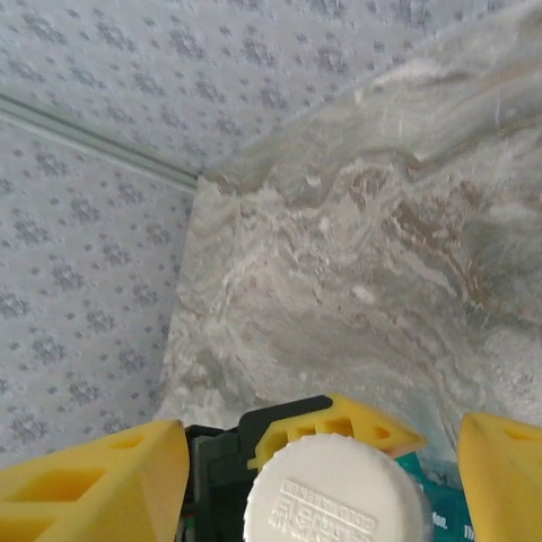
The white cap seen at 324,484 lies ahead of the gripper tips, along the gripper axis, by 0.7 centimetres.
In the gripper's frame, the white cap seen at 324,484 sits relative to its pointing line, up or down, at 2.3 centimetres down.
